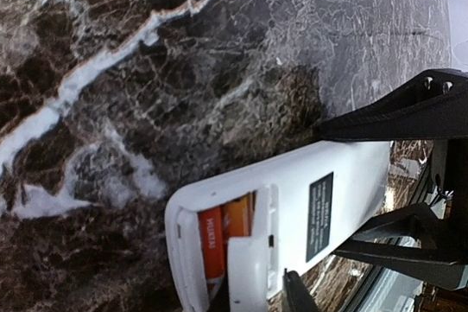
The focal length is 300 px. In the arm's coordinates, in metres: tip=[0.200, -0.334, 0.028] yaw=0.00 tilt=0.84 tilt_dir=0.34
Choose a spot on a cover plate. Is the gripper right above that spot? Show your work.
Cover plate: at (249, 281)
Where the gripper would land: (227, 263)
Gap right in the image ~ -0.019 m (measured parallel to the ground, though from here the point appears right of the landing spot)
Gap up in the image ~ 0.020 m (measured parallel to the ground, though from here the point appears below the landing spot)
Image right, in the arm's axes = (cos(yaw), sin(yaw)) = (cos(0.00), sin(0.00)) = (1.000, 0.000)
Image up, in the arm's axes = (-sin(yaw), cos(yaw)) = (0.000, 1.000)
Move = gap right * image right + gap up * image up = -0.019 * (1.000, 0.000) + 0.020 * (0.000, 1.000) = (-0.019, 0.020) m
New position = tip + move = (0.200, -0.334) + (-0.019, 0.020) = (0.181, -0.314) m
Length of the move = sqrt((-0.019)**2 + 0.020**2) = 0.028 m
Lined up (within 0.02 m)? 0.028 >= 0.02, so no
